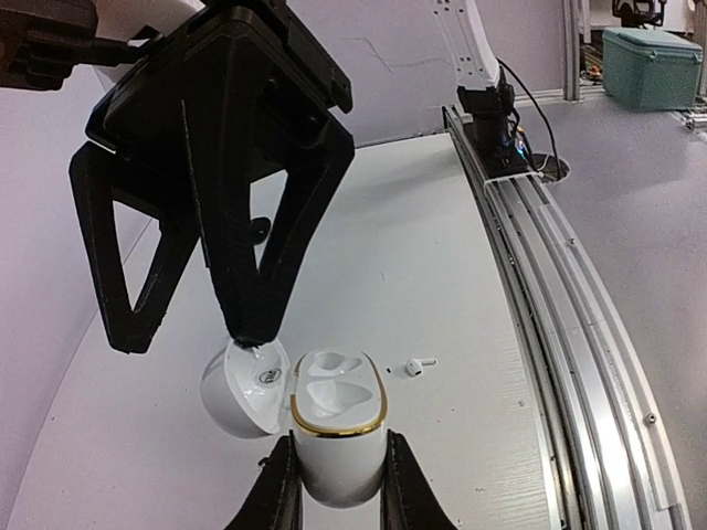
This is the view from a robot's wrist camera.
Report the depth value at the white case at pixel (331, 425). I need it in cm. ~7.3 centimetres
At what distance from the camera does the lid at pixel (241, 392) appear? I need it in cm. ~8.6 centimetres
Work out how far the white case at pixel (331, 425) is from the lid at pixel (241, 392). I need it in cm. ~2.6 centimetres
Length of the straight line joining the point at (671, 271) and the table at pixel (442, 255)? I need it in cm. ~31.2 centimetres
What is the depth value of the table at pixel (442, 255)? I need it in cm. ~48.7 centimetres
